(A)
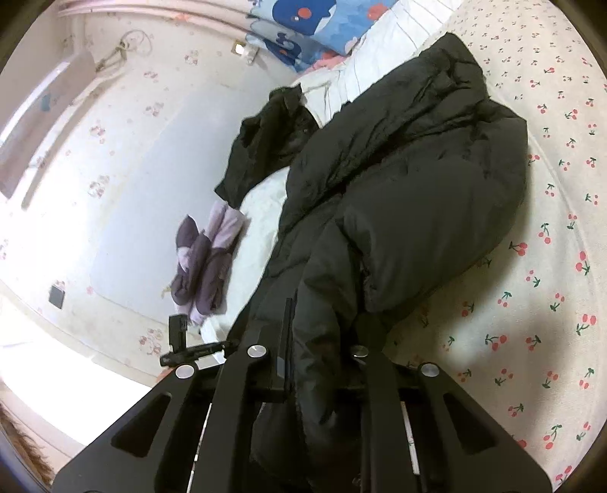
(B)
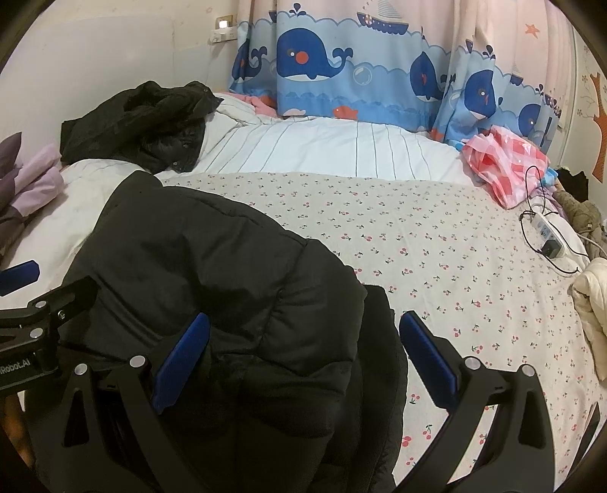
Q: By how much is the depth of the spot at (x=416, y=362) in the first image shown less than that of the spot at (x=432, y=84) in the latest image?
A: 515 mm.
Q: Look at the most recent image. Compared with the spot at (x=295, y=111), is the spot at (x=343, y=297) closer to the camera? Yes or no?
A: Yes.
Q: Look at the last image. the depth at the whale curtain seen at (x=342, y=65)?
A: 678 mm.
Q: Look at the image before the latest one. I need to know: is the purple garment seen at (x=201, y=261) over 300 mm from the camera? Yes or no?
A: Yes.
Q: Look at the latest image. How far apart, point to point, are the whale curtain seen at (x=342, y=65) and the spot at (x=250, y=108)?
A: 395 mm.
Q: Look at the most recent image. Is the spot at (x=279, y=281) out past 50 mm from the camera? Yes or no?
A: Yes.
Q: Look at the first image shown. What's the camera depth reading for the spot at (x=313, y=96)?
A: 794 mm.
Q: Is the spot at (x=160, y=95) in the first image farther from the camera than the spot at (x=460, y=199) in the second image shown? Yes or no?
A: Yes.
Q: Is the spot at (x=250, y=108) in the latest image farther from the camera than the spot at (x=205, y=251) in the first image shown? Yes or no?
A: Yes.
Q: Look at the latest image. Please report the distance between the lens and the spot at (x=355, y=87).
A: 730 mm.
